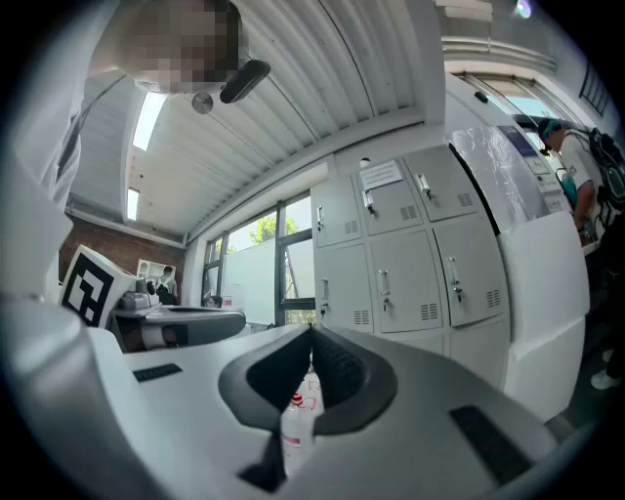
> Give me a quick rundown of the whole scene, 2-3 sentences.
A fisheye view looks past a gripper with dark jaws, with a clear bottle with red markings visible between them. Behind it are metal lockers, tall windows and a ribbed ceiling with strip lights. A person with a blurred face leans in at the top left, and someone with a backpack stands at the far right.
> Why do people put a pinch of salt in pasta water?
It seasons the pasta as it cooks.
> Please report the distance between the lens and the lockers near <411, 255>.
565 mm
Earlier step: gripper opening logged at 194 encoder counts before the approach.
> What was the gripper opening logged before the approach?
194 encoder counts
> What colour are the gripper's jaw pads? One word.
Black
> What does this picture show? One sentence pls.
It shows a wide-angle gripper camera view of a room with lockers, windows and a few people.
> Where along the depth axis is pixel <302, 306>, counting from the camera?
1628 mm
